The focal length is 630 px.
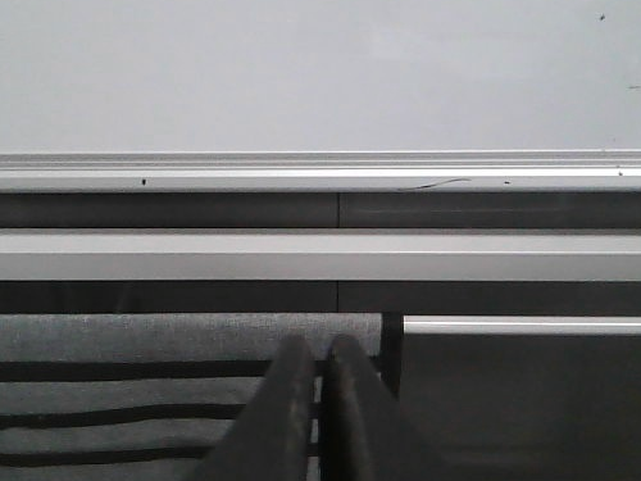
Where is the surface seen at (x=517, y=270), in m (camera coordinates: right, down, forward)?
(0.101, 0.015, 0.329)

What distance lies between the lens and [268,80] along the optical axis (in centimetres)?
27.1

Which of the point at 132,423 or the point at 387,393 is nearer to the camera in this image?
the point at 387,393

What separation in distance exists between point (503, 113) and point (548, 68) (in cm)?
2.6

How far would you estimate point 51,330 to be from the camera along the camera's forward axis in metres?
0.37

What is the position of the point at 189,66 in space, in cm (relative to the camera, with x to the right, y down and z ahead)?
(-5.6, -7.5, 26.8)

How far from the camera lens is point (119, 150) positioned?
295 millimetres

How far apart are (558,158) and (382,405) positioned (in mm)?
235

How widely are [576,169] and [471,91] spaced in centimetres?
6.5

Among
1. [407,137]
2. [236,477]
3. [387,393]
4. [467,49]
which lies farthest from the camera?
[407,137]

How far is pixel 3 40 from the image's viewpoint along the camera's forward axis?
262 millimetres

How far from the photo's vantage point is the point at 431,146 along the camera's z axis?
290 millimetres

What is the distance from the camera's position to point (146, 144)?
293mm

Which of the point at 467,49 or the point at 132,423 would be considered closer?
the point at 467,49

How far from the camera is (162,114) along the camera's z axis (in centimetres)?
28.3

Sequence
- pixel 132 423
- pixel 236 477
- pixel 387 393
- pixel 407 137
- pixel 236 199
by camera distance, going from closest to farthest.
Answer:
pixel 236 477, pixel 387 393, pixel 407 137, pixel 236 199, pixel 132 423

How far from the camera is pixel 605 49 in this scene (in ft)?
0.85

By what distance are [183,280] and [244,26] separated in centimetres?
15.0

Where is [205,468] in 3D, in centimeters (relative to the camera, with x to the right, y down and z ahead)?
(-1.3, 2.6, 7.3)

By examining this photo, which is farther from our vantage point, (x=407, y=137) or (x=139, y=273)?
(x=139, y=273)

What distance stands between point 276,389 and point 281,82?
0.662 feet

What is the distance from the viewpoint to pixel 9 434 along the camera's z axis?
41.2 centimetres

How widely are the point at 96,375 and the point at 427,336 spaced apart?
19.6cm
